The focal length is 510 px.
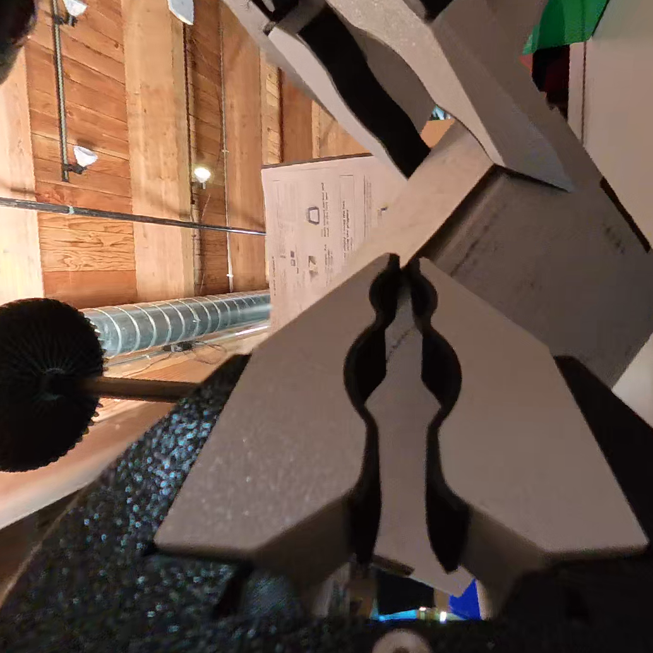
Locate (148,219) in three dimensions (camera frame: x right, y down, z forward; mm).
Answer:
(-999, -636, 3169)

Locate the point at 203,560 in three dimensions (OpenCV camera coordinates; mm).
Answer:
(-14, 29, 67)

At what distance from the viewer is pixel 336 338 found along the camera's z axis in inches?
4.03

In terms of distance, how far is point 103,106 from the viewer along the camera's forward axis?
3596 millimetres

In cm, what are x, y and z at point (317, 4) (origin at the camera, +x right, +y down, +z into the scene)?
(-0.1, -11.0, 17.3)

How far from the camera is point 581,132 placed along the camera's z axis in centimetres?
50.2

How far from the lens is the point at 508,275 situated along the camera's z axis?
0.491 feet

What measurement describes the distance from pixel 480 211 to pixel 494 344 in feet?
0.20

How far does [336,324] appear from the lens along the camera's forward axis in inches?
4.18

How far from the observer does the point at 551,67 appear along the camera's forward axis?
1.64 metres

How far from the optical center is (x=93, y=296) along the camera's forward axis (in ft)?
11.79

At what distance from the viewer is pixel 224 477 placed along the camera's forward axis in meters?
0.08

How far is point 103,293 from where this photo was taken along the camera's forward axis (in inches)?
144.09
